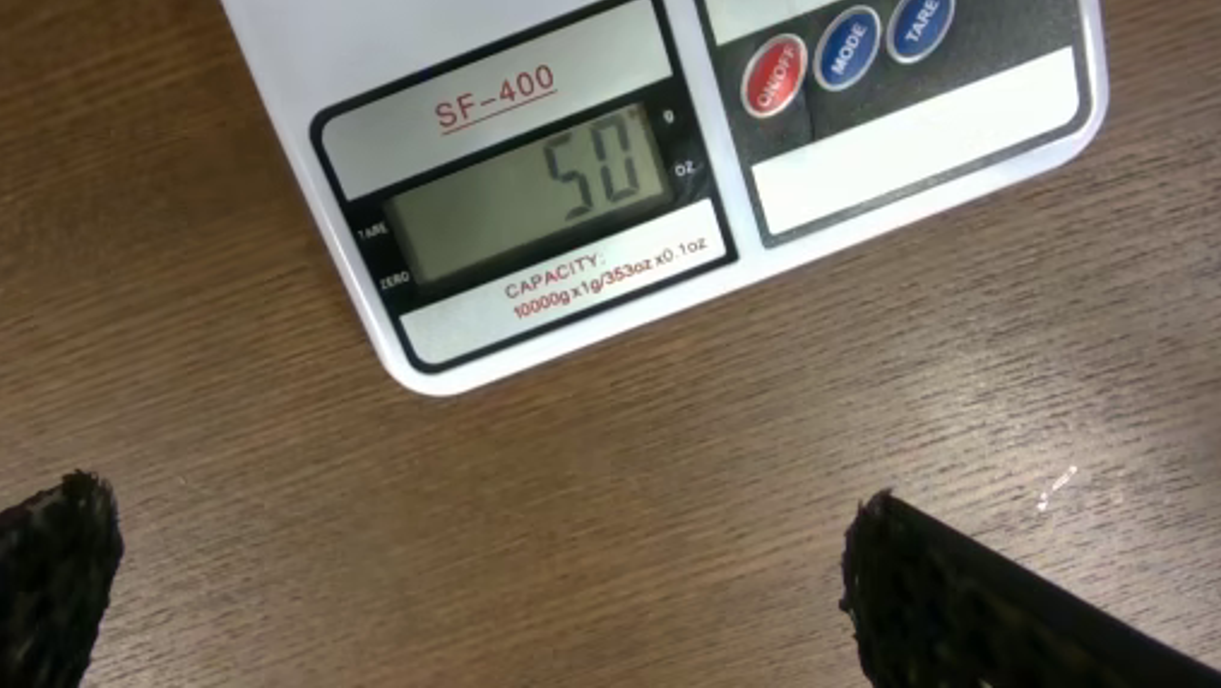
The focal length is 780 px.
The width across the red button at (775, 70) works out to 12 millimeters.
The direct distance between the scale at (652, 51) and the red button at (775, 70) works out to 24 millimeters.
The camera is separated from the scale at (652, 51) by 145 millimeters.
